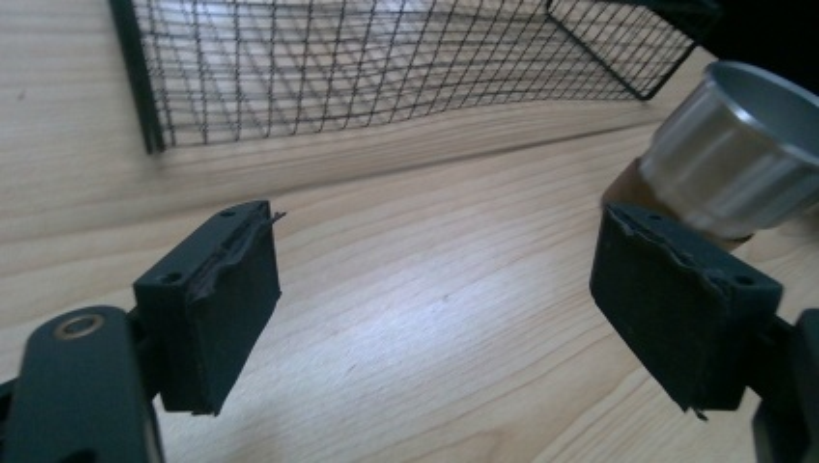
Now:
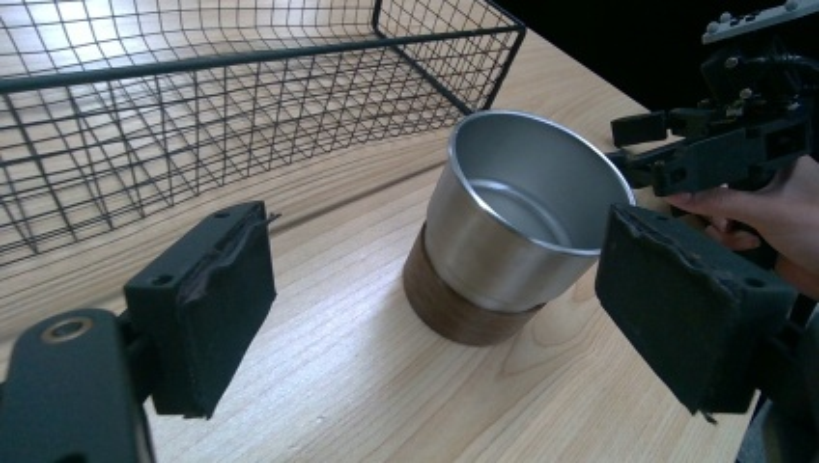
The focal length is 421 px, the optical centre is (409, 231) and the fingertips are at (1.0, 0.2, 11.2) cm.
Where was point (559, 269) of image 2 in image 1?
[790, 189]
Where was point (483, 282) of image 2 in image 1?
[710, 197]
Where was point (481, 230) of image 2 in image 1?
[731, 145]
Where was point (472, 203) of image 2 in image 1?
[733, 120]
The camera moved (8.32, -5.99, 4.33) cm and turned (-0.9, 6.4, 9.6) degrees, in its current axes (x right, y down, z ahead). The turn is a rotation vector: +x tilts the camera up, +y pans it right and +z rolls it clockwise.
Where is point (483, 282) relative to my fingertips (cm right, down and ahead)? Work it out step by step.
In image 1: (710, 197)
Lens distortion: small
Corrected for the turn = (710, 197) rotated by (0.9, -6.4, -9.6) degrees = (635, 150)
Parallax in x = 635 - 483 = 152 px
Pixels from centre = 635 - 409 = 226 px
Depth = (focal length * move right - pixels from centre * move ahead) / parallax = (421 * 8.32 - 226 * 4.33) / 152 = (3502.72 - 978.58) / 152 = 2524.14 / 152 = 16.6 cm
Right of the camera = (x - centre x) * depth / focal length = (483 - 409) * 16.6 / 421 = 2.9 cm
Down from the camera = (y - centre y) * depth / focal length = (282 - 231) * 16.6 / 421 = 2.0 cm
From the fingertips = (right, down, depth) - fingertips = (2.9, 2.0, 16.6) - (1.0, 0.2, 11.2) = (1.9, 1.8, 5.4) cm
Would closing now pinch that exact spot? no
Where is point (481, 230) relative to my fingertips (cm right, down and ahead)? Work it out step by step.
In image 1: (731, 145)
Lens distortion: small
Corrected for the turn = (731, 145) rotated by (0.9, -6.4, -9.6) degrees = (646, 99)
Parallax in x = 646 - 481 = 165 px
Pixels from centre = 646 - 409 = 237 px
Depth = (focal length * move right - pixels from centre * move ahead) / parallax = (421 * 8.32 - 237 * 4.33) / 165 = (3502.72 - 1026.21) / 165 = 2476.51 / 165 = 15.0 cm
Right of the camera = (x - centre x) * depth / focal length = (481 - 409) * 15.0 / 421 = 2.6 cm
Down from the camera = (y - centre y) * depth / focal length = (230 - 231) * 15.0 / 421 = 0.0 cm
From the fingertips = (right, down, depth) - fingertips = (2.6, 0.0, 15.0) - (1.0, 0.2, 11.2) = (1.6, -0.2, 3.8) cm
Would closing now pinch that exact spot? no
